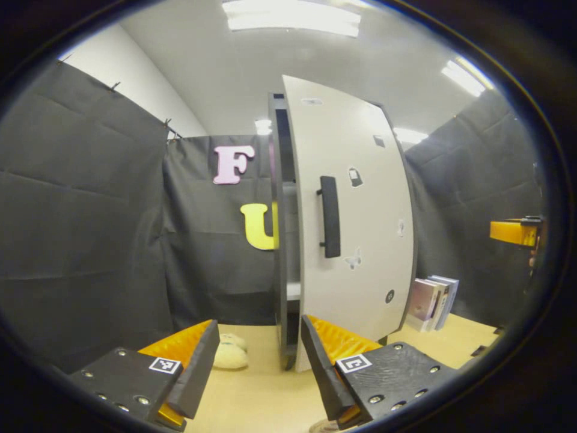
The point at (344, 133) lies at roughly 0.377 metres from the camera.
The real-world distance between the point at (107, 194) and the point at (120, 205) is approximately 0.098 metres.
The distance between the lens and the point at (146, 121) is 0.816 metres.
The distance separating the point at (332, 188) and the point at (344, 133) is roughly 0.168 metres.
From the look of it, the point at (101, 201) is 0.526 metres from the camera.
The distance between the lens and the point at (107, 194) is 0.563 metres.
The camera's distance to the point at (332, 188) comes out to 0.326 metres.
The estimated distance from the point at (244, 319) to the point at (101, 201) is 1.039 metres.
